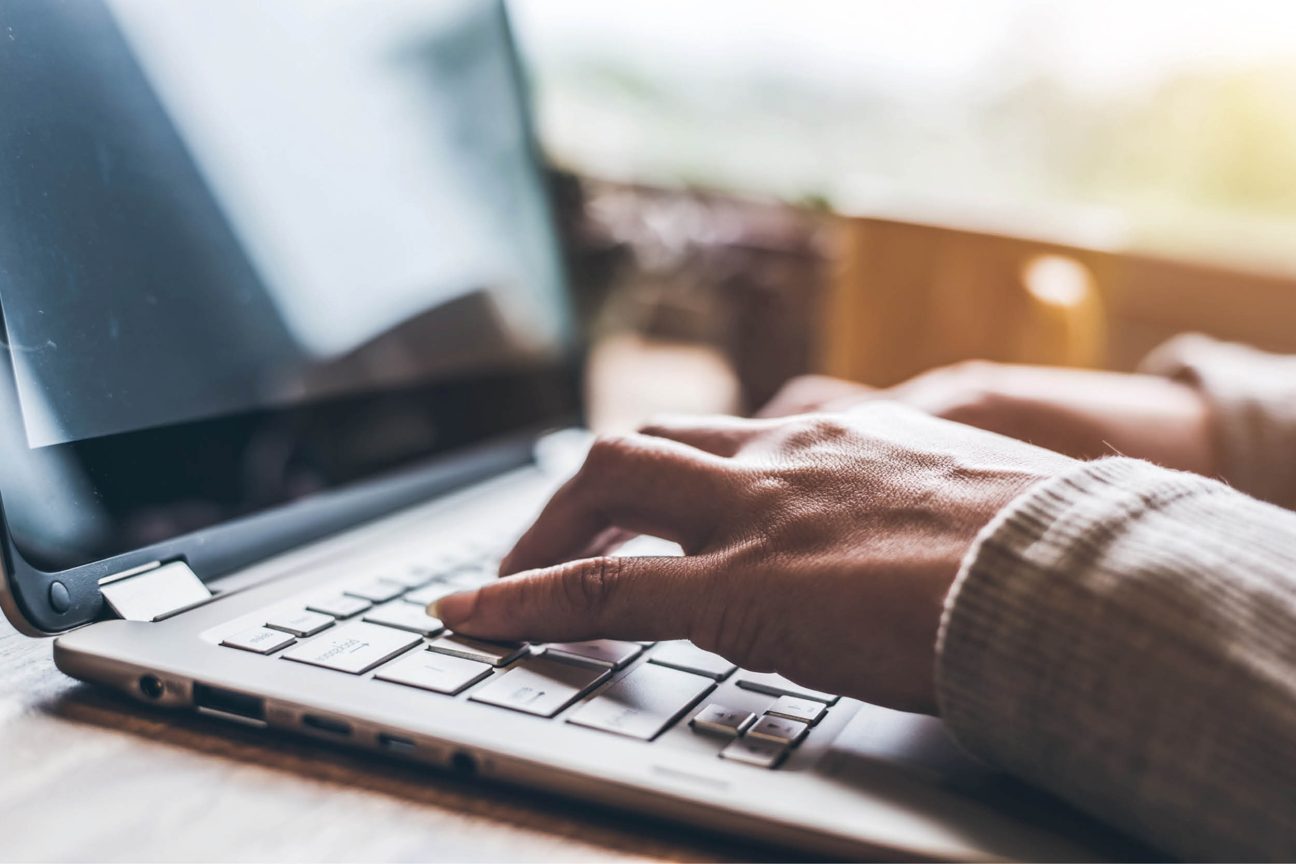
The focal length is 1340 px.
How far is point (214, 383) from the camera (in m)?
0.259
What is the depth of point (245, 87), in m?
0.273
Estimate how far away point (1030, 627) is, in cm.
18.2
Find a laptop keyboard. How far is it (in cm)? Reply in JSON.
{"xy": [532, 671], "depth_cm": 21.3}
